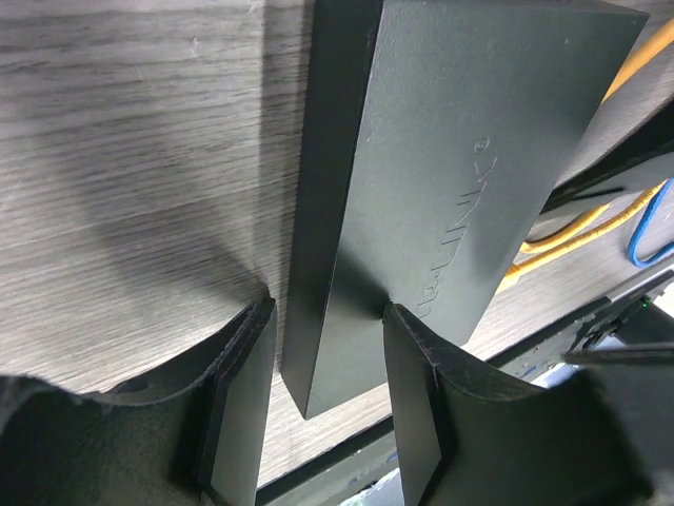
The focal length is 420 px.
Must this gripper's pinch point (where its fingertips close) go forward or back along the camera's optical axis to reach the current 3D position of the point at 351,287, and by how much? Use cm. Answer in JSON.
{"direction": "back", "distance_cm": 1.8}

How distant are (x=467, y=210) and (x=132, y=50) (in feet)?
0.340

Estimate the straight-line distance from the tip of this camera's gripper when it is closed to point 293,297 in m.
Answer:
0.014

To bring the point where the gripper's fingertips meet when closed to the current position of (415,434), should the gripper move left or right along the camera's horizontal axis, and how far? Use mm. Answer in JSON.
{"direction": "right", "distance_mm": 20}

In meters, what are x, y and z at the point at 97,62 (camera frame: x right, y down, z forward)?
(-0.047, -0.037, 0.080)

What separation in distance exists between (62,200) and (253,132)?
4.7 cm

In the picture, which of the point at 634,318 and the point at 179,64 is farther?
the point at 634,318

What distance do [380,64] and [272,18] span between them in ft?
0.091

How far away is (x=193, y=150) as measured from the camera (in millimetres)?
101

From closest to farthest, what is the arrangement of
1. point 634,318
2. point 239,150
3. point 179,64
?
point 179,64 < point 239,150 < point 634,318

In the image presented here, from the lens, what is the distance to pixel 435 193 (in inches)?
4.81

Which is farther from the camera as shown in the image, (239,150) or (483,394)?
(239,150)

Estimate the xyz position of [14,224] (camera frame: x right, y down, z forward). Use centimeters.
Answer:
(-7.1, -0.7, 9.0)

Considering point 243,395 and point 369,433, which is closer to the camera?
point 243,395

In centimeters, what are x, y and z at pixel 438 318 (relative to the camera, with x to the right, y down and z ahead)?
(4.4, 2.8, 17.9)

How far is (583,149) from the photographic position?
20.7 cm

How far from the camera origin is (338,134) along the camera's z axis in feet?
0.326

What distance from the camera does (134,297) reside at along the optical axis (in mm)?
120

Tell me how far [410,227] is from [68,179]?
0.090 metres

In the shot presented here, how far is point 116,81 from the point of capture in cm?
8.3

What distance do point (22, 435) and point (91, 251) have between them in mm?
82

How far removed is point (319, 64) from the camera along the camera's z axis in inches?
3.88

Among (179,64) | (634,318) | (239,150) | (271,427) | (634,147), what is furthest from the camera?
(634,318)

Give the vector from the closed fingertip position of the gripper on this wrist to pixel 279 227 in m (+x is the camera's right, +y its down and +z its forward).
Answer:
(-0.015, -0.027, -0.017)

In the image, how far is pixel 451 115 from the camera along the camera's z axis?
0.345ft

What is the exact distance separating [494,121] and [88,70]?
0.099 metres

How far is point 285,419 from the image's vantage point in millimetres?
225
